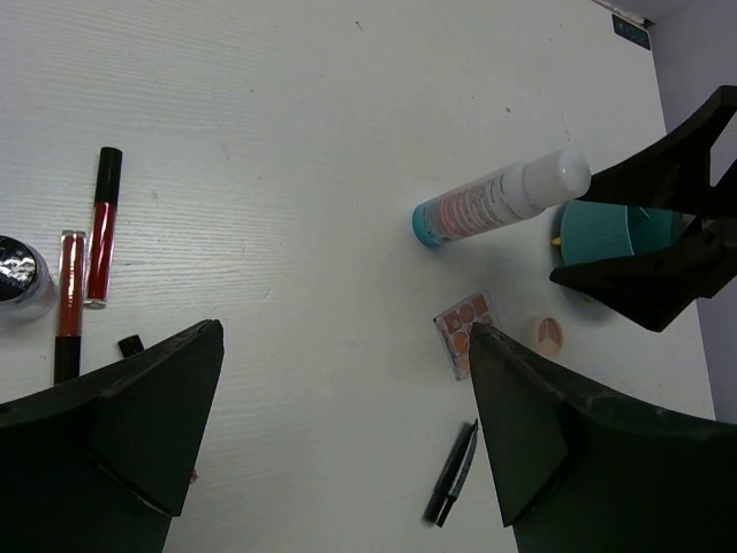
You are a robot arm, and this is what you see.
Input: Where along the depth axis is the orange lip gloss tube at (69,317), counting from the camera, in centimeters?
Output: approx. 27.3 cm
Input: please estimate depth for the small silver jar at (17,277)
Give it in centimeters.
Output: approx. 19.6 cm
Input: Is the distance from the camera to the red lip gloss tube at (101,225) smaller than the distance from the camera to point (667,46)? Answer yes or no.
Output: yes
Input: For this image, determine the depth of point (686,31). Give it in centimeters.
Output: approx. 74.7 cm
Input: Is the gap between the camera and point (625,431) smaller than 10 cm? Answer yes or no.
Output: yes
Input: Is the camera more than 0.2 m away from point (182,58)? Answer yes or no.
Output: yes
